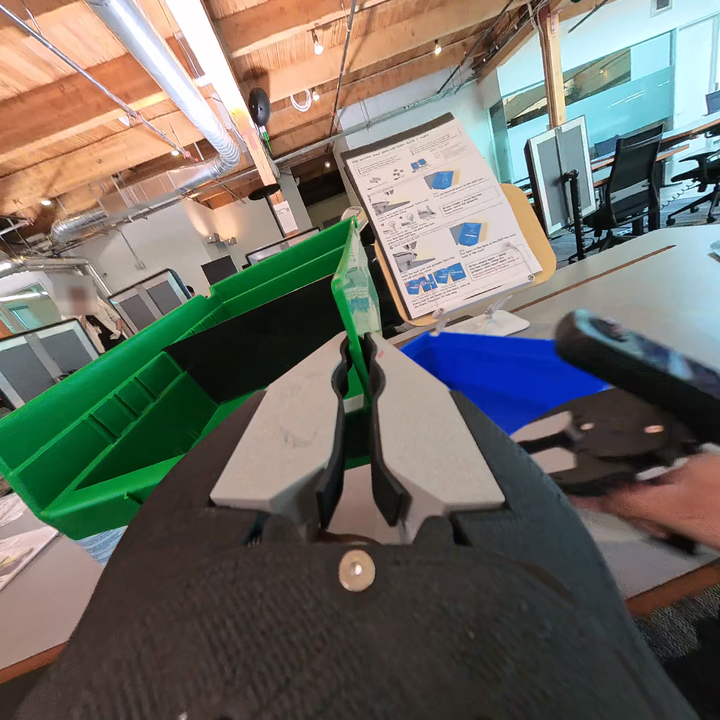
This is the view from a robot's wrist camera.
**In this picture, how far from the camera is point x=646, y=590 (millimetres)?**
233 mm

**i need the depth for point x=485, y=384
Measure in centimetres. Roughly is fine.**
51 cm

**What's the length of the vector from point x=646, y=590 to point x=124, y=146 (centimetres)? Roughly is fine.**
622 cm

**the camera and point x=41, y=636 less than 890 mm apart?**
Yes

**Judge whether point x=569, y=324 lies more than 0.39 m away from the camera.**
No

